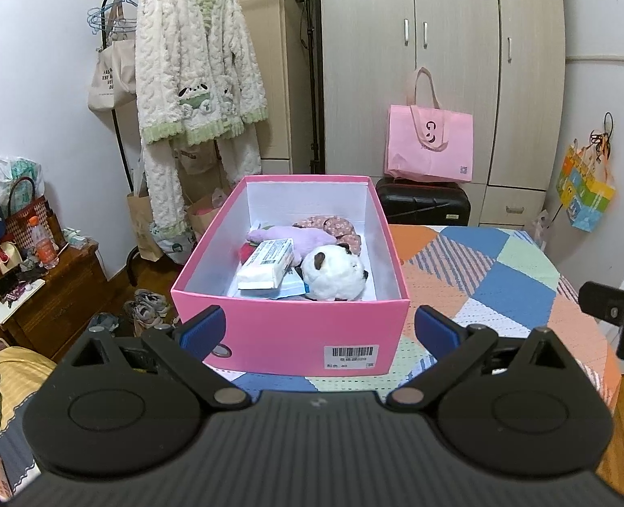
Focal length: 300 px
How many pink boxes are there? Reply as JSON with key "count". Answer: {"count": 1}
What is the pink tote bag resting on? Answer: The pink tote bag is resting on a black case.
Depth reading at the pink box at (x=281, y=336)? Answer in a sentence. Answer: The pink box at (x=281, y=336) has a depth from the camera of 0.254 m.
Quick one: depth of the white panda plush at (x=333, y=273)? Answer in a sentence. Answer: The picture puts the white panda plush at (x=333, y=273) at a depth of 0.339 m.
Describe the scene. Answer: A robot gripper faces an open container holding soft toys and a packet, set on a patchwork cloth in a cluttered room. Behind it are pale wardrobes, a bag resting on a black case, and fluffy clothing hanging on a rack. Shoes and a small wooden chest are on the left.
